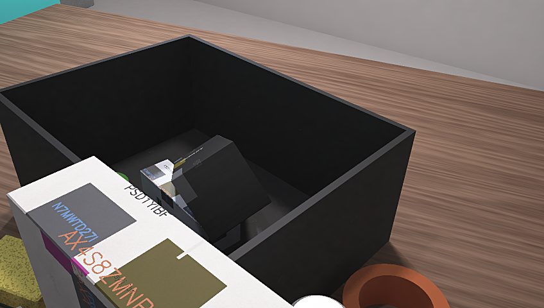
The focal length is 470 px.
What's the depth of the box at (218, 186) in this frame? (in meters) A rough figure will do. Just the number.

0.46

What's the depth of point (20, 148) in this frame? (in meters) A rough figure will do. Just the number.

0.57

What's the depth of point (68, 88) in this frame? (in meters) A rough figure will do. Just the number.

0.63

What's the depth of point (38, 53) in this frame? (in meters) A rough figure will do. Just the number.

1.08

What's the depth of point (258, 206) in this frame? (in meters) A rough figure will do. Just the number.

0.47

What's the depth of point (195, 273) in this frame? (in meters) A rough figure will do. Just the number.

0.22

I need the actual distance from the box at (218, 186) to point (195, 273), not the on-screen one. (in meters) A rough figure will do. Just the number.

0.25

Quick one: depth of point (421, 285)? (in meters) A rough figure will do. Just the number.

0.50

